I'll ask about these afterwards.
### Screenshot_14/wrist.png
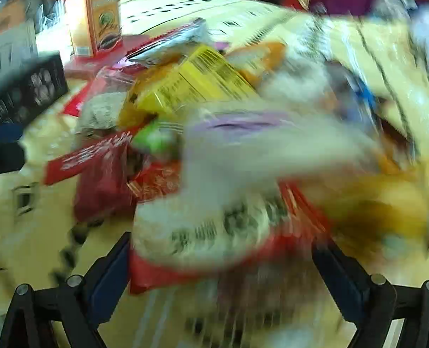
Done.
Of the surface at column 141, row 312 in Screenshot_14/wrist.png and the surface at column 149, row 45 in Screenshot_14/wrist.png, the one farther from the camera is the surface at column 149, row 45 in Screenshot_14/wrist.png.
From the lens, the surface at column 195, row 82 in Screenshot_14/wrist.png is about 14.6 cm away.
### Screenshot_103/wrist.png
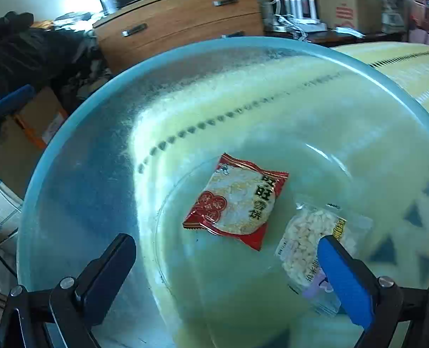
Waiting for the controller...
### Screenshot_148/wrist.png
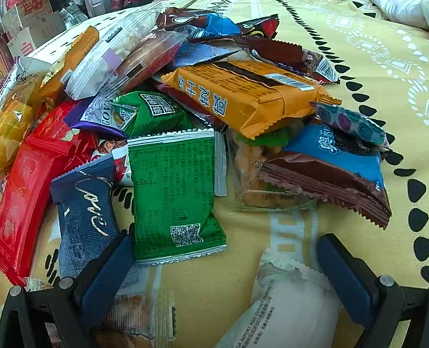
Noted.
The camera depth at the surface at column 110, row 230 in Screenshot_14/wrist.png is 14.1 cm.
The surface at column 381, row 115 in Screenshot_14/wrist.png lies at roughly 17.9 cm from the camera.
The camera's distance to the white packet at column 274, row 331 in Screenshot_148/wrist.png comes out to 6.2 cm.
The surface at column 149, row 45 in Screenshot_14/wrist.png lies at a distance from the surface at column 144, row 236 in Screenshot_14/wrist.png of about 17.2 cm.
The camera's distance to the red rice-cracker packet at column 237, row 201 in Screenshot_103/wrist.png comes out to 19.7 cm.
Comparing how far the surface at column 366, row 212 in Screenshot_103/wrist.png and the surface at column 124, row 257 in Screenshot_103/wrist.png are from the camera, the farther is the surface at column 366, row 212 in Screenshot_103/wrist.png.
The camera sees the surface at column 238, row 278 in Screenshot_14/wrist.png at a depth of 12.2 cm.
